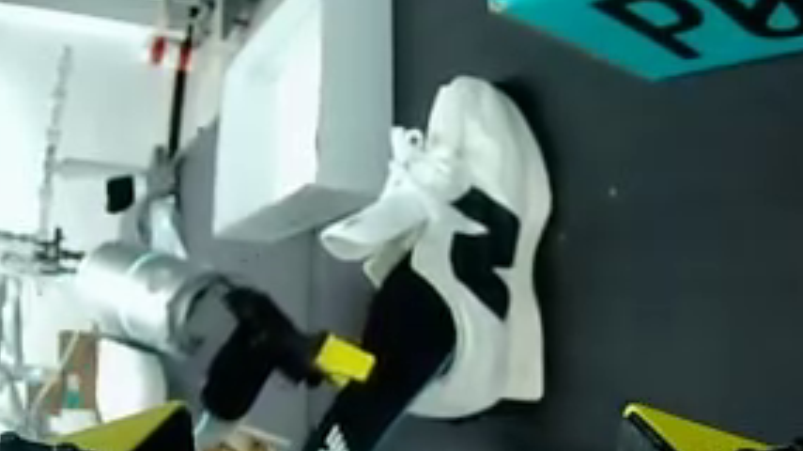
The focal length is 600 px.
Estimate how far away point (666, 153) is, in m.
0.392
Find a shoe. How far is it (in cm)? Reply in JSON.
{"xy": [457, 215], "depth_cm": 46.1}
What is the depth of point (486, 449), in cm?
51.0
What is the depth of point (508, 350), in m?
0.451
